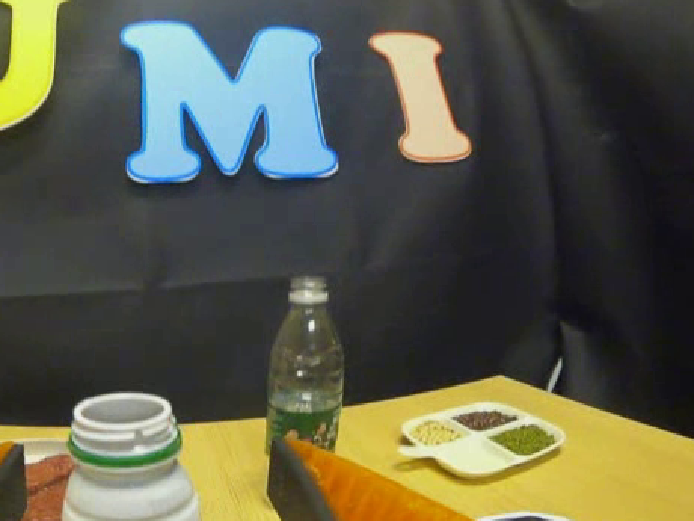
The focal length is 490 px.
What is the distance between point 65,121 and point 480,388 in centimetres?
73.8

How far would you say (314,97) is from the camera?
0.808 meters

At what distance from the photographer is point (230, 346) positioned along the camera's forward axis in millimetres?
717

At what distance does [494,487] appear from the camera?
16.14 inches

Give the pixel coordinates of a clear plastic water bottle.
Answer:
(305,369)

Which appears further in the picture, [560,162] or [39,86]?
[560,162]

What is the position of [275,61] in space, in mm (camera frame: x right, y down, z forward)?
(-98, -383, 773)

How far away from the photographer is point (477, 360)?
1.000 m

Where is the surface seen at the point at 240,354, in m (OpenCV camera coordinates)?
(-0.156, 0.163, 0.726)

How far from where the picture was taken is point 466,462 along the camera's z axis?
449mm

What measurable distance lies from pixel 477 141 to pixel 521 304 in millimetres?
403

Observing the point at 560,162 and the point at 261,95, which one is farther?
the point at 560,162

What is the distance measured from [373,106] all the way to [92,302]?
617 millimetres

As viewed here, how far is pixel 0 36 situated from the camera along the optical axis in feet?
1.744

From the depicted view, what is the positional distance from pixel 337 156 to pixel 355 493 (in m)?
0.756

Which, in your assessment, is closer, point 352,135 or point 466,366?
point 352,135

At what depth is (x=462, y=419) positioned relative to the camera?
55.7cm

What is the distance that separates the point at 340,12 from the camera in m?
0.848

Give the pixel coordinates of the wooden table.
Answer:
(626,479)
